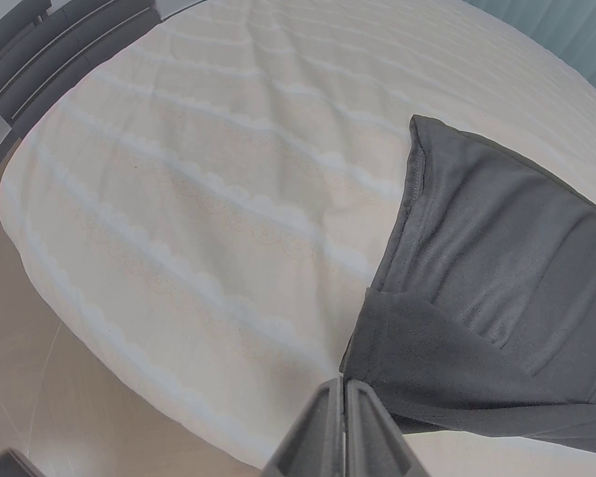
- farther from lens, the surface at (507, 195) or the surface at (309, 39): surface at (309, 39)
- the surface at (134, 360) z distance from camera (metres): 0.158
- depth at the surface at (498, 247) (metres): 0.172
